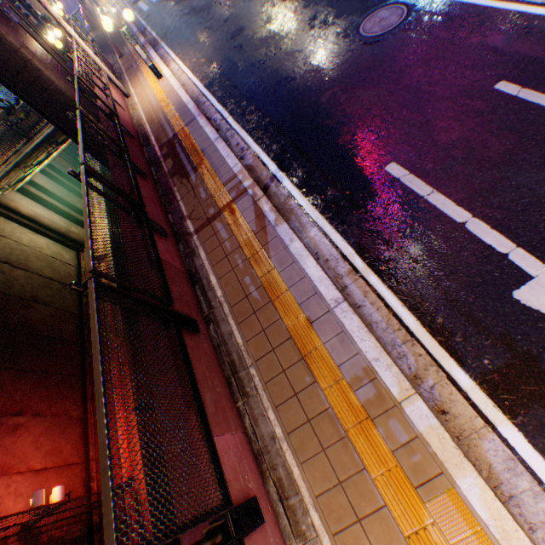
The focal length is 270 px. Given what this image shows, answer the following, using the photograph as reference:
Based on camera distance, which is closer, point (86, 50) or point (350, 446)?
point (350, 446)

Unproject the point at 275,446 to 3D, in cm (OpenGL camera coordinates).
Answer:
(4, -221, -345)

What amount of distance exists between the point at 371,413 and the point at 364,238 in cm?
252

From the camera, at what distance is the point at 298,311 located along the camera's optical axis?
13.4ft

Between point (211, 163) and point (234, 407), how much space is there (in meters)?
5.47

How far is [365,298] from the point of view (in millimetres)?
3955

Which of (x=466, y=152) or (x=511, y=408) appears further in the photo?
(x=466, y=152)

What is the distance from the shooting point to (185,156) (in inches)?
290

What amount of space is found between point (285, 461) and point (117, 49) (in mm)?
18986

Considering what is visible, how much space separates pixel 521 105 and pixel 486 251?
8.48ft

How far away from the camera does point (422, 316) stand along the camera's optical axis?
3561 millimetres

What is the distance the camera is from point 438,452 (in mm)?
2797

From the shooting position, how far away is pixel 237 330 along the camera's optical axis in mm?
4414

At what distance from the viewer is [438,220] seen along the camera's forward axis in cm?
399

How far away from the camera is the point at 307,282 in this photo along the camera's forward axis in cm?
423

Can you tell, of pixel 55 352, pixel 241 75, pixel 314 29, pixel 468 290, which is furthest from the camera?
pixel 55 352

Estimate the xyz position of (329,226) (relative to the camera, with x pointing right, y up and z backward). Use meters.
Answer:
(1.00, 0.81, -4.74)

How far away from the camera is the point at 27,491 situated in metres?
9.60

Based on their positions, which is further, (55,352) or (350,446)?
(55,352)

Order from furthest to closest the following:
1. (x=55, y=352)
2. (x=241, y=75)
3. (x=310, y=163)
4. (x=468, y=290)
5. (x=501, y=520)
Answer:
(x=55, y=352) → (x=241, y=75) → (x=310, y=163) → (x=468, y=290) → (x=501, y=520)

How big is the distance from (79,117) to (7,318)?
41.1ft

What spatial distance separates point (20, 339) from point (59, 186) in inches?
539

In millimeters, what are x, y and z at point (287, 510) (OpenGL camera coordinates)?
(170, -2709, -3102)
